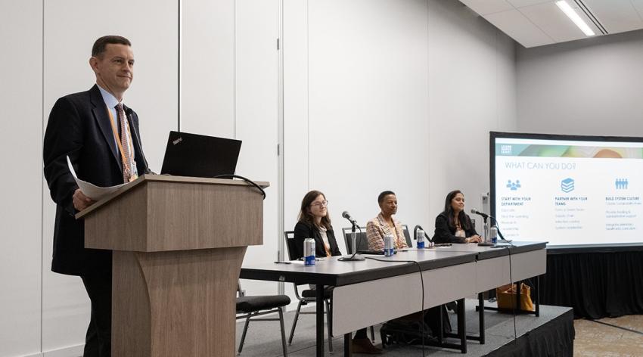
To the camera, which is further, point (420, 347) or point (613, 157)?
point (613, 157)

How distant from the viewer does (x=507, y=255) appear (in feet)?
14.6

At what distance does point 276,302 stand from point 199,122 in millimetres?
1727

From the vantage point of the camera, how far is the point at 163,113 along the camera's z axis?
4324 millimetres

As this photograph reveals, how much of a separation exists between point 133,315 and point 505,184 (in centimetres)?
606

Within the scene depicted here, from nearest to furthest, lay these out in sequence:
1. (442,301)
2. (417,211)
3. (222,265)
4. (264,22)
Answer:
1. (222,265)
2. (442,301)
3. (264,22)
4. (417,211)

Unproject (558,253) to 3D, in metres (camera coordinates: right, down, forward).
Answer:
(2.84, 0.90, 7.00)

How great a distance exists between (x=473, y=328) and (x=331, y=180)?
199cm

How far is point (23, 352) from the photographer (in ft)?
11.4

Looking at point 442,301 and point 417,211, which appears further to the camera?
point 417,211

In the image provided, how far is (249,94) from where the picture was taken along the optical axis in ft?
16.6

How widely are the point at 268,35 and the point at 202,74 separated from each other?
0.91 metres

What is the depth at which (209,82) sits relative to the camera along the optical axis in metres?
4.70

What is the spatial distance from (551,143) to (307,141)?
133 inches

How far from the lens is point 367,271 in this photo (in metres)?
2.85

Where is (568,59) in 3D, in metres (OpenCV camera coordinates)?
(3.79, -1.83, 8.97)

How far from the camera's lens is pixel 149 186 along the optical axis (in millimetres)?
1498

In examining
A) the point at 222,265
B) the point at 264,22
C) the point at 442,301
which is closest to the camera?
the point at 222,265

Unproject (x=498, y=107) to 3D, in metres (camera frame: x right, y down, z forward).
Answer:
(2.74, -1.10, 9.01)

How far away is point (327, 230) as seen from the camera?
4527mm

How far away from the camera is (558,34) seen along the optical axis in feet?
27.6

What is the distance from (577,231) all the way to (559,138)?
3.81 feet
